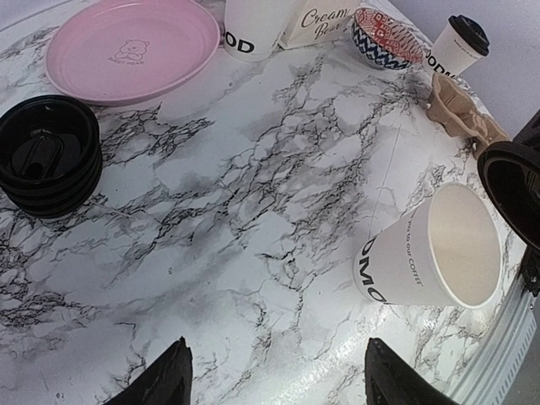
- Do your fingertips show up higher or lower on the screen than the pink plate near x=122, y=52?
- lower
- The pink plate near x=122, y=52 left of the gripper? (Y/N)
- Y
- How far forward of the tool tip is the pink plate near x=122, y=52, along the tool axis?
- 24 cm
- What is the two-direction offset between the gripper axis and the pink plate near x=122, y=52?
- 17 cm left, 14 cm up
